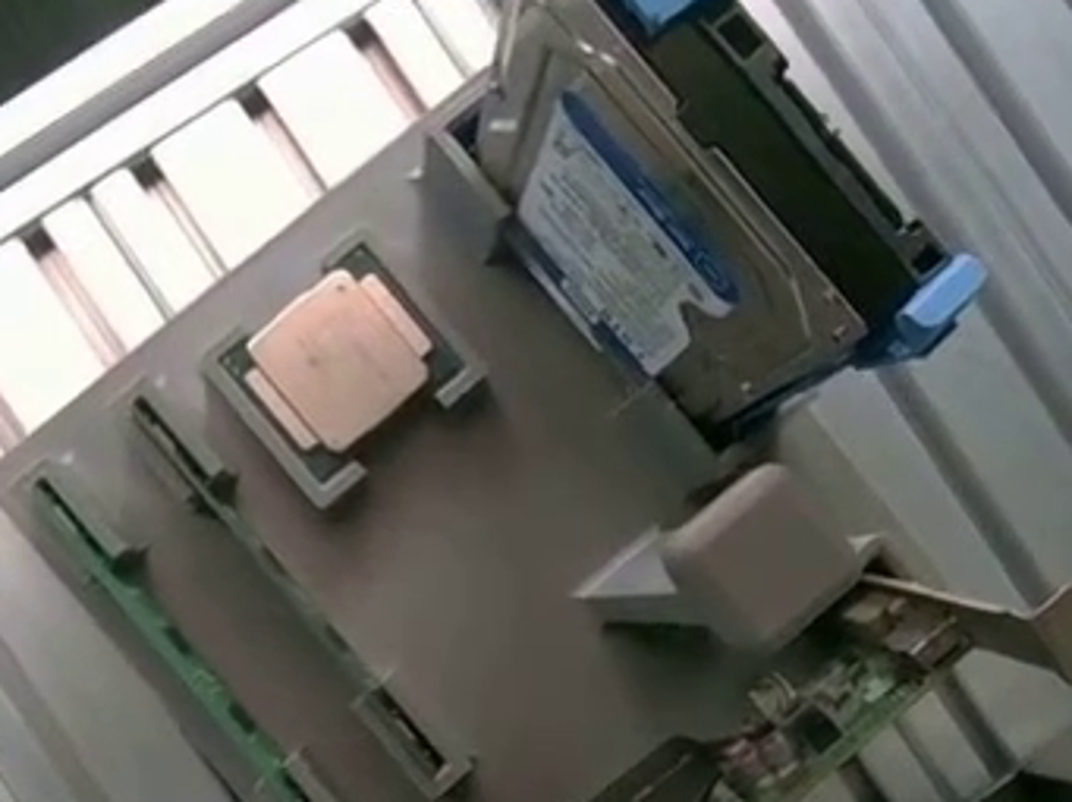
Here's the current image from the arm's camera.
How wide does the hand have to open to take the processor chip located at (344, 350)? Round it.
about 5cm
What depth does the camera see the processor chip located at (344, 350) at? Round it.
about 36cm
